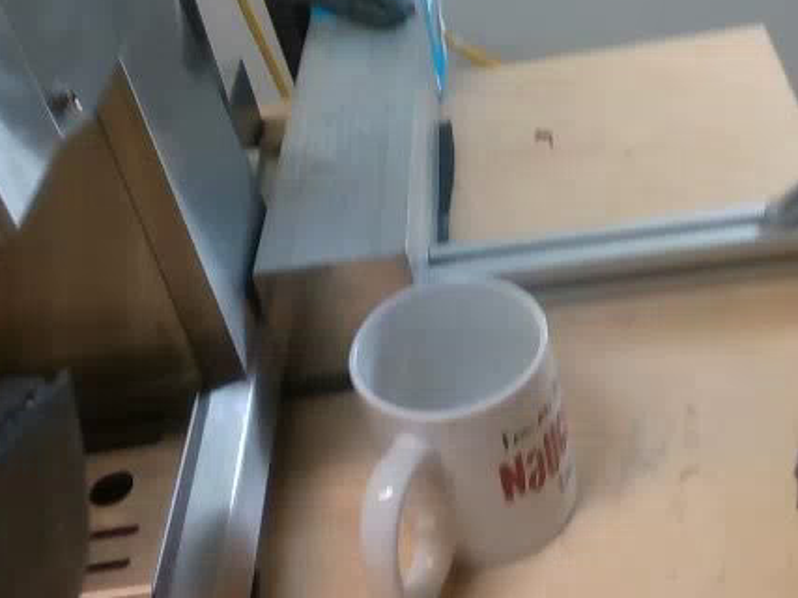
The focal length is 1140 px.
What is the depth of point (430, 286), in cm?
48.4
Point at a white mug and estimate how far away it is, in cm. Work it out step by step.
Position in the image: (453, 359)
Endpoints: (436, 285), (476, 564)
Apparent size = sqrt((476 - 436)^2 + (564 - 285)^2) = 282 px
True size ≈ 11.4 cm
Distance from the camera = focal length * true size / apparent size = 1140 * 11.4 / 282 = 46.1 cm
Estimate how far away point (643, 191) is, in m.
0.659
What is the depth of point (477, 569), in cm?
47.2
